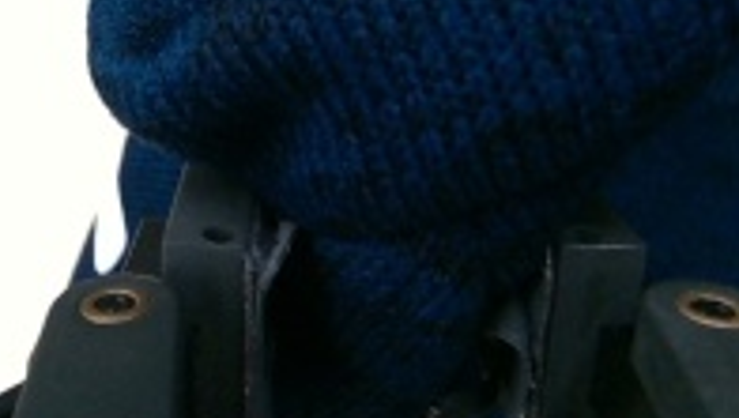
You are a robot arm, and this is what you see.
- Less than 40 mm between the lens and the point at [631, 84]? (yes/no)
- No
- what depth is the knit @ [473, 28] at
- 74 mm
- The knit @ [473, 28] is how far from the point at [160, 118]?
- 33 mm
